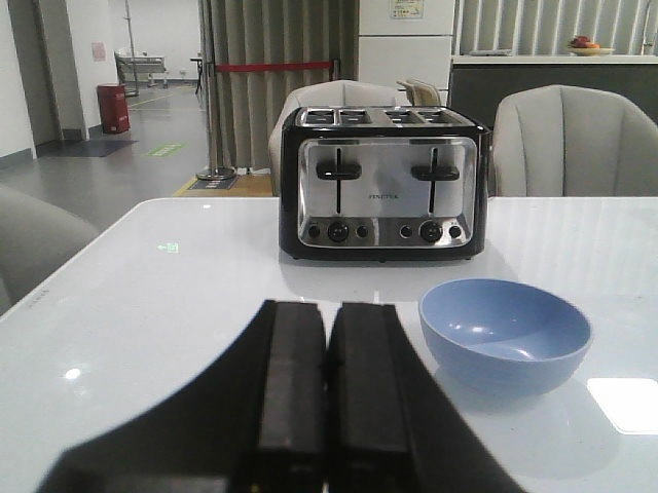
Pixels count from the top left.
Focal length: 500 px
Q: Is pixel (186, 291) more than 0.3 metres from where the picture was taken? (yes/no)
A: yes
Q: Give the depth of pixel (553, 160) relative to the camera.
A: 1.406 metres
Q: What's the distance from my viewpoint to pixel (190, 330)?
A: 0.500 metres
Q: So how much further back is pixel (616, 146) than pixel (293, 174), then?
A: 0.765 metres
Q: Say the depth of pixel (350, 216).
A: 0.629 metres
